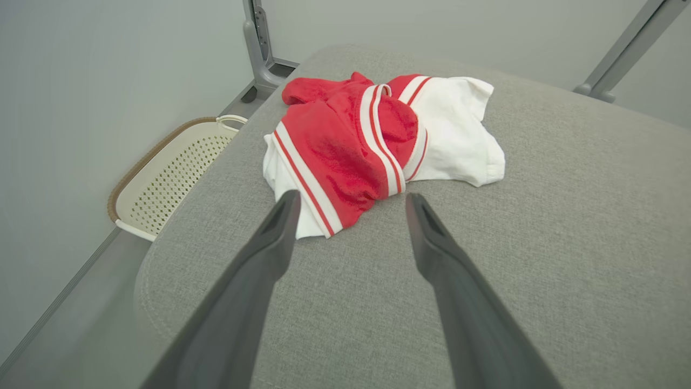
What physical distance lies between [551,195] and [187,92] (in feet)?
2.288

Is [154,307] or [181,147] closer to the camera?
[154,307]

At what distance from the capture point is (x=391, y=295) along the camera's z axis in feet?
0.680

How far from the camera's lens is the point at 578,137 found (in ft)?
1.042

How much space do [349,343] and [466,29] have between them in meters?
0.795

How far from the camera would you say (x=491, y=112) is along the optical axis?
336mm

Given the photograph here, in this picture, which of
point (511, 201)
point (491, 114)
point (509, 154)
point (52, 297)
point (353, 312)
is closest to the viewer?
point (353, 312)

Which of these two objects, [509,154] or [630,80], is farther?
[630,80]

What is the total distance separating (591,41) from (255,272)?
915 millimetres

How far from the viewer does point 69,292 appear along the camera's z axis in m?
0.447

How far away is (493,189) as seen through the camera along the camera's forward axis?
0.855 feet

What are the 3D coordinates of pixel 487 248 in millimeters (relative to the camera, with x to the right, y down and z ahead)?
(125, 55, 227)

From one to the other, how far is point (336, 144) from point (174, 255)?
6.90 inches

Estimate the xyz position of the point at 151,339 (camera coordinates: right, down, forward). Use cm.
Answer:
(-16.0, 12.8, 21.1)

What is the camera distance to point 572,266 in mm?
220

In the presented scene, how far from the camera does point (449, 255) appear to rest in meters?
0.074

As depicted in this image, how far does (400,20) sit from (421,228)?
806 millimetres

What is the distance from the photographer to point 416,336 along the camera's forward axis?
0.637 feet

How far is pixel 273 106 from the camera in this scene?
1.155ft

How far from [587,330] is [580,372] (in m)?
0.032

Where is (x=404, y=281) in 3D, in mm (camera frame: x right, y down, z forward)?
(49, 78, 212)

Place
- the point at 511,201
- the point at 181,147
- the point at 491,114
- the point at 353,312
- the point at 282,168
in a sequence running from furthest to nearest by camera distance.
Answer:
the point at 181,147 > the point at 491,114 > the point at 511,201 > the point at 282,168 > the point at 353,312

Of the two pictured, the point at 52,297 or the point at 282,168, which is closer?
the point at 282,168
